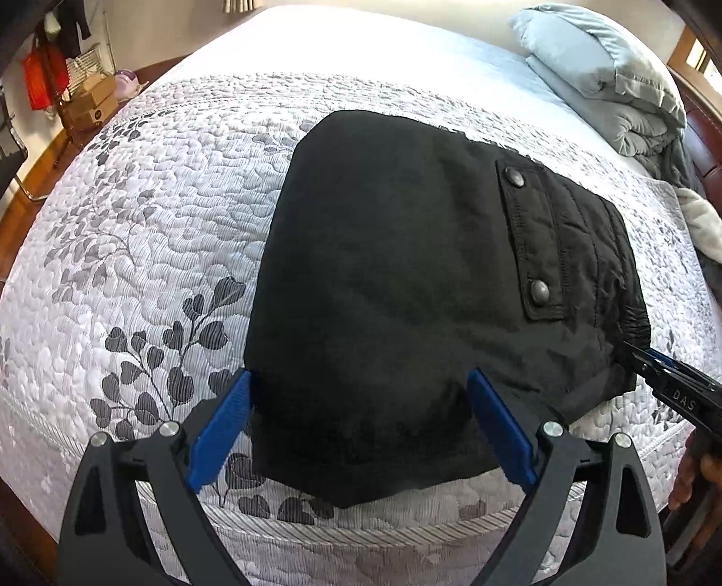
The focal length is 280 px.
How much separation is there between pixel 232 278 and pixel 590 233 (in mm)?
286

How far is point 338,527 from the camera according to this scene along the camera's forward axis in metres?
0.137

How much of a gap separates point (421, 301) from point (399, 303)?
0.011 meters

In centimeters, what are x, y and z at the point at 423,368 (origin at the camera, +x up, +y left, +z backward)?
(-3.3, -2.7, -11.8)

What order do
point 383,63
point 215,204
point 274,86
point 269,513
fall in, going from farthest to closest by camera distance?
point 383,63 > point 274,86 > point 215,204 > point 269,513

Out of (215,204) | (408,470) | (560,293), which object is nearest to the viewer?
(408,470)

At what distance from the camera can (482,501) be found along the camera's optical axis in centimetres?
15.3

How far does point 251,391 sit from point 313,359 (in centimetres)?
3.3

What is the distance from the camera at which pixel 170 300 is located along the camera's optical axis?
18.1 cm

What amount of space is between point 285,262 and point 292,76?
473 millimetres

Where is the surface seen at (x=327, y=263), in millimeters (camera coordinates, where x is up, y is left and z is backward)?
(14, 15, -129)

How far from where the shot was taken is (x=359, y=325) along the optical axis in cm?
11.9

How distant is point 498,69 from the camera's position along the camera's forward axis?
0.626 metres

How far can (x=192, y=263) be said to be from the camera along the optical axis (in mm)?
198

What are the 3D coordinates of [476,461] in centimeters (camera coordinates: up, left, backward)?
(-8.3, -5.7, -11.4)

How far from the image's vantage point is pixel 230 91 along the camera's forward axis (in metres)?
0.347

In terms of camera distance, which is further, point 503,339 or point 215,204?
point 215,204

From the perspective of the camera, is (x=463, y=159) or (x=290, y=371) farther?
(x=463, y=159)

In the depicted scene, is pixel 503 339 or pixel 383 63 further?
pixel 383 63

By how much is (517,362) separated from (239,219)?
0.756ft

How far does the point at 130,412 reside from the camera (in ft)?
0.453

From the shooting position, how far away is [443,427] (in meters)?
0.112

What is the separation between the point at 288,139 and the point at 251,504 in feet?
1.144
